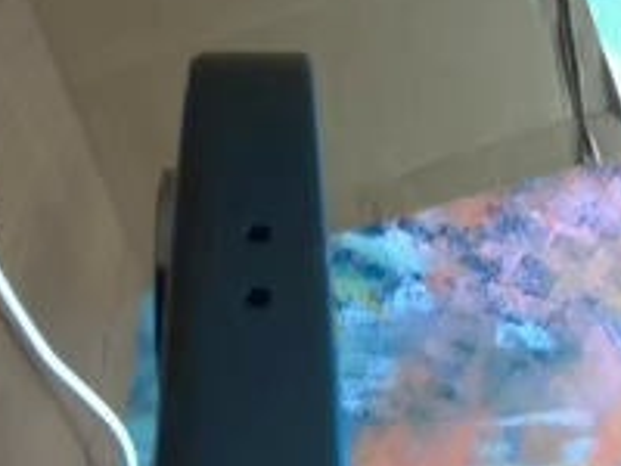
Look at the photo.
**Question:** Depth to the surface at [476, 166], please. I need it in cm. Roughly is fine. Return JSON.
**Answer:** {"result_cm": 99}

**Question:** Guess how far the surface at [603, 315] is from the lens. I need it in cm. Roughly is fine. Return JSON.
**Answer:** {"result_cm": 108}

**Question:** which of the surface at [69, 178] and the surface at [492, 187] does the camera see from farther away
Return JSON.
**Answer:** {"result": "surface at [492, 187]"}

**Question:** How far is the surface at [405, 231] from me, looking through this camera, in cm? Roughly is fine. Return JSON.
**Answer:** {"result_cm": 102}

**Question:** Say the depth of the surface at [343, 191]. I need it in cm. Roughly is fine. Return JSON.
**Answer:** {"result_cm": 98}

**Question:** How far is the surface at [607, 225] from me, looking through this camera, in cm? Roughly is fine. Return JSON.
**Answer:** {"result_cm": 103}

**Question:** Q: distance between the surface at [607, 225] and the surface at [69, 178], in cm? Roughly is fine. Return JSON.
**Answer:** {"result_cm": 54}

